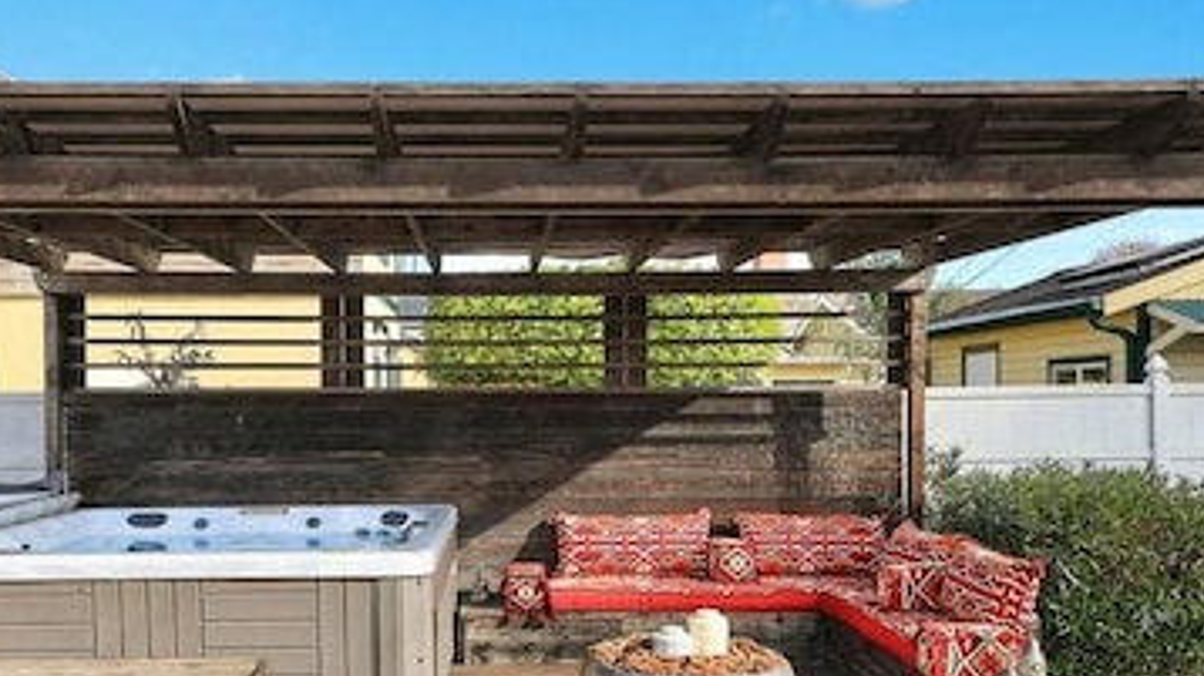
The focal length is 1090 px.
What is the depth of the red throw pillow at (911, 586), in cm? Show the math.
Edges: (875, 571), (944, 571)
True size ≈ 37.1 cm
Size in pixels = 944 - 875 = 69 px
Distance from the camera = focal length * true size / size in pixels = 1090 * 37.1 / 69 = 586.1 cm
